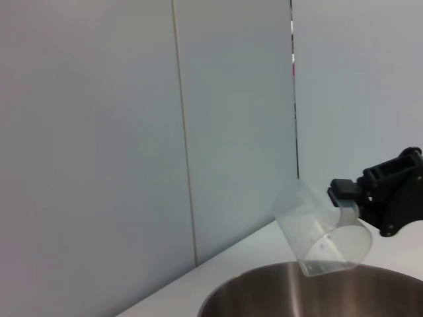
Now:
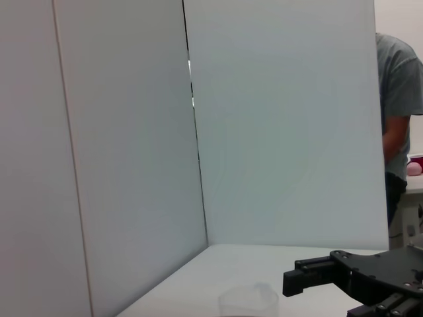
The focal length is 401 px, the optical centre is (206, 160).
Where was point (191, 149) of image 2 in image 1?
[288, 107]
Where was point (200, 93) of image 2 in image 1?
[301, 49]
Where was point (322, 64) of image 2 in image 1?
out of view
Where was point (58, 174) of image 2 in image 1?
[170, 123]
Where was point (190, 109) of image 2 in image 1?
[289, 67]
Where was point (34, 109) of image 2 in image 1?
[152, 63]
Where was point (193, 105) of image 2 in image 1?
[293, 62]
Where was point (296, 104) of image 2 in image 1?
[407, 60]
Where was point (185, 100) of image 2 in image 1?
[285, 56]
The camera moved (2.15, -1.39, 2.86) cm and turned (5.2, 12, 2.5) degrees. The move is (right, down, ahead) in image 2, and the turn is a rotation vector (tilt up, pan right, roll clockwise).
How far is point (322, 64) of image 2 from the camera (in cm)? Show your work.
In image 1: out of view, so can't triangulate
Depth ~ 80.8 cm
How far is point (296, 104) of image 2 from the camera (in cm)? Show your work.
In image 1: (407, 60)
Lens distortion: small
Corrected for the turn = (407, 60) rotated by (-5.2, -12, -2.5) degrees = (305, 98)
Shift in x = 305 - 296 = 9 px, too small to triangulate
Depth ~ 83.8 cm
